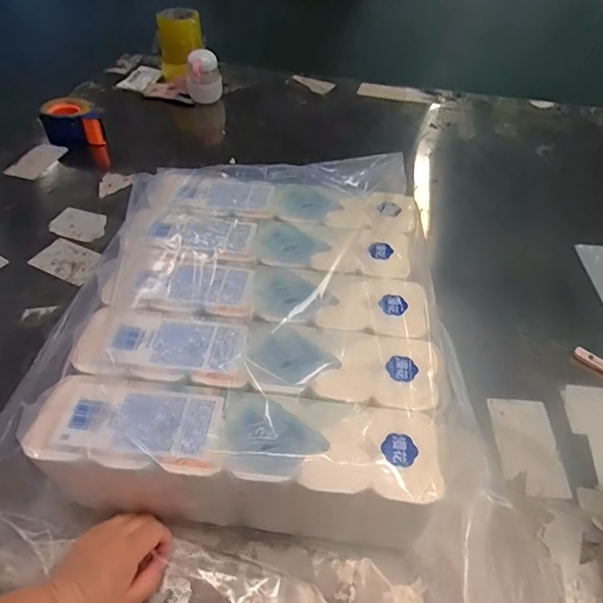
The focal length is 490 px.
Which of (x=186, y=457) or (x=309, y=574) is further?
(x=309, y=574)

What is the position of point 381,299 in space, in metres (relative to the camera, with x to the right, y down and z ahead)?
(0.096, -0.002, 0.587)

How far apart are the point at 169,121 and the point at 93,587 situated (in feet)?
3.452

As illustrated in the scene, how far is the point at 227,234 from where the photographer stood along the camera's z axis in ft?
2.154

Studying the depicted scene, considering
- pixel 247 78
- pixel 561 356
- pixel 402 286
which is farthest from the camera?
pixel 247 78

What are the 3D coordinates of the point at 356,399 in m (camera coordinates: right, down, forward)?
(0.055, 0.100, 0.497)

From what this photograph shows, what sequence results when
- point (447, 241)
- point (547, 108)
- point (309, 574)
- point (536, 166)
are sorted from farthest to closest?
point (547, 108) → point (536, 166) → point (447, 241) → point (309, 574)

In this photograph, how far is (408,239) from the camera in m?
0.681

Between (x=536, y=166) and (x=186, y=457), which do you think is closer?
(x=186, y=457)

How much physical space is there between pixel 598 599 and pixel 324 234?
0.504 metres

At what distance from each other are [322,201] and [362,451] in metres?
0.380

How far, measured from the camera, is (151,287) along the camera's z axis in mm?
584

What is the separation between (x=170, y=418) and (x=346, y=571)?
0.241 meters

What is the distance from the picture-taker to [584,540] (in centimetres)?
52.9

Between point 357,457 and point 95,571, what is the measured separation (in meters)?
0.265

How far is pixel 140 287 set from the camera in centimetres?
58.2

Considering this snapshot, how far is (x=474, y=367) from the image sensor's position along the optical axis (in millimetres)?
670

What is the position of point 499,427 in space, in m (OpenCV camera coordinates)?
(0.250, 0.159, 0.618)

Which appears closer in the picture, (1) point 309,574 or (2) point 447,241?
(1) point 309,574

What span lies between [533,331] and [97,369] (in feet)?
1.926

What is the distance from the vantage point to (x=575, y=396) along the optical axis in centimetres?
64.8

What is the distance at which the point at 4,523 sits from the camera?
19.78 inches

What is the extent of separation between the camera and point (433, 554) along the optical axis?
51.1 centimetres
